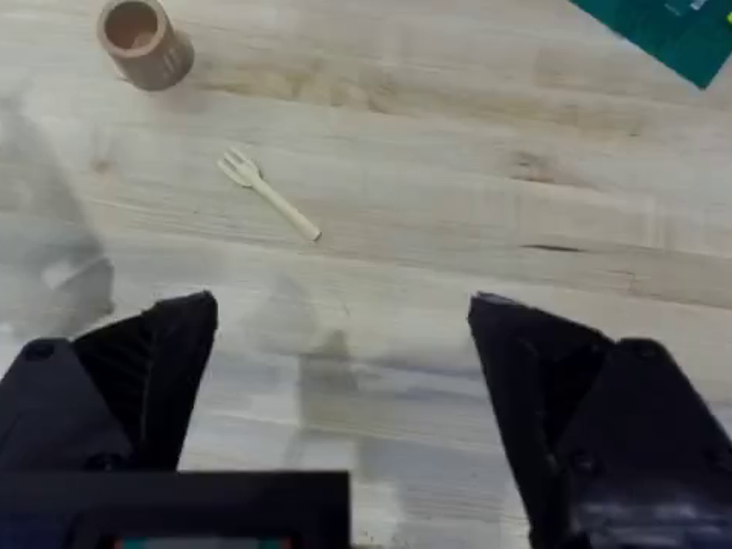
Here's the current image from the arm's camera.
Is point (688,374) out past 1.2 m from the camera? Answer in JSON. Answer: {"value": false}
Let me know the depth of point (636,252). Measure in m. Answer in JSON. Answer: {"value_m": 0.502}
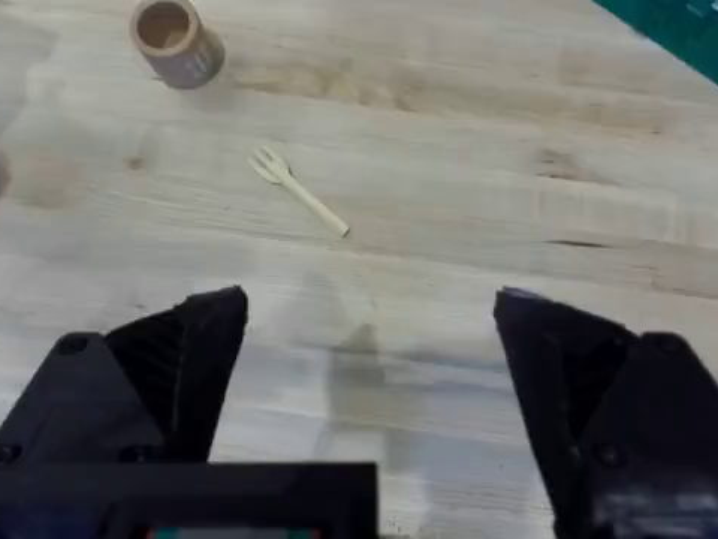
Is point (715,252) out past 0.91 m from the camera? Answer in JSON. Answer: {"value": false}
Let me know the depth of the fork at (299,190). Measure in m. Answer in JSON. Answer: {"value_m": 0.491}
